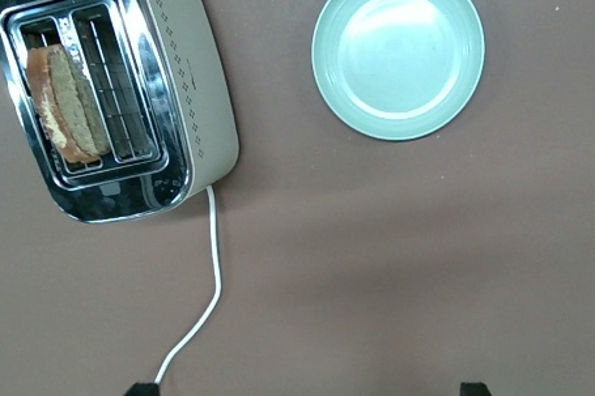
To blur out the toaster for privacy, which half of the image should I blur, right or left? Left
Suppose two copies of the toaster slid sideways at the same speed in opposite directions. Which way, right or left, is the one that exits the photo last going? Right
